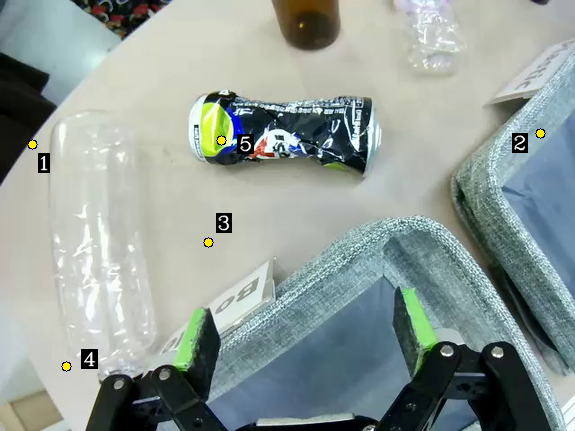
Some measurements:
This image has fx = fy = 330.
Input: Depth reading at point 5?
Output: About 8.7 inches
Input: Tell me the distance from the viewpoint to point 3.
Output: About 10.3 inches
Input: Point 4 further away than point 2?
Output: Yep
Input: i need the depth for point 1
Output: About 12.5 inches
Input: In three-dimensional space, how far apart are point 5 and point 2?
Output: About 10.3 inches
